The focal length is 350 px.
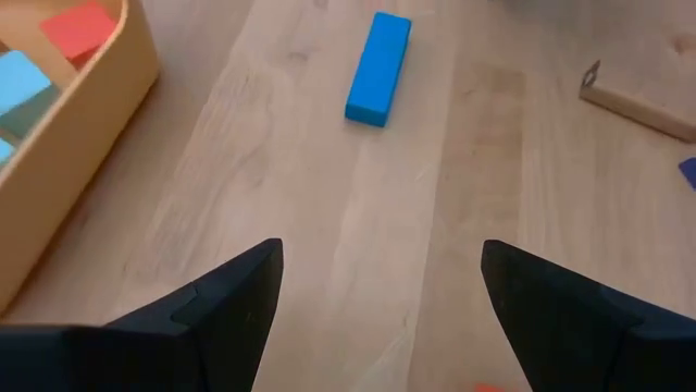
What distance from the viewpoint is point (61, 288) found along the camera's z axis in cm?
16.2

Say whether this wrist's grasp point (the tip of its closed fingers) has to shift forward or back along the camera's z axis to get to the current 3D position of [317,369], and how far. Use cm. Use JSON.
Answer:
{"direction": "forward", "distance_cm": 5.0}

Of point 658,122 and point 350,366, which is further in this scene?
point 658,122

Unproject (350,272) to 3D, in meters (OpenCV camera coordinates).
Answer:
(0.000, 0.036, 0.177)

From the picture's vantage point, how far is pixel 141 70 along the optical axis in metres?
0.182

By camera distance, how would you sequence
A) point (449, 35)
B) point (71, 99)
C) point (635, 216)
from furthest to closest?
1. point (449, 35)
2. point (635, 216)
3. point (71, 99)

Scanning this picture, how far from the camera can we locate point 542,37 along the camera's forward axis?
250mm

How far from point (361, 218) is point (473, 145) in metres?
0.083

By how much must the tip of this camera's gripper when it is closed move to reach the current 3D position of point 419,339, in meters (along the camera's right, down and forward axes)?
(0.022, 0.047, 0.058)

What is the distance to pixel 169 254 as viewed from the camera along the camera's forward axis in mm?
172

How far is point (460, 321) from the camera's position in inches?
6.79

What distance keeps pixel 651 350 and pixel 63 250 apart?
21.7 centimetres

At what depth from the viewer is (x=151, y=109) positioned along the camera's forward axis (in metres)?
0.200

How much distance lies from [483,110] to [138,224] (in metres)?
0.207

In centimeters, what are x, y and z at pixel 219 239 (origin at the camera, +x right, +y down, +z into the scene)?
(-6.6, 2.0, 17.7)

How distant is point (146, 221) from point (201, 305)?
0.134 m

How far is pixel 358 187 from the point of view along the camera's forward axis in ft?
0.637

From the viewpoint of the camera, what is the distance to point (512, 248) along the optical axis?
0.097 m

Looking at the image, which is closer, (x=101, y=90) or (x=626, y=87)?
(x=101, y=90)

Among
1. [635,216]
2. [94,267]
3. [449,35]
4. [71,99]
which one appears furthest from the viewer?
[449,35]

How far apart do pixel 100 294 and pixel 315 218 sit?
107mm

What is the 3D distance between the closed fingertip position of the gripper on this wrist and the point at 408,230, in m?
0.081

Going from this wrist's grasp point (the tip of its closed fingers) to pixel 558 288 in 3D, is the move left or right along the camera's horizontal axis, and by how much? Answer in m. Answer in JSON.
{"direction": "right", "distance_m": 0.034}

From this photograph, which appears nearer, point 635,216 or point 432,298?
point 432,298

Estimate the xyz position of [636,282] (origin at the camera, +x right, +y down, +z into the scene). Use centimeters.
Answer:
(15.4, 4.4, 18.8)

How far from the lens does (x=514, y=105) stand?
0.738 feet

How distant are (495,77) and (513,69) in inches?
0.66
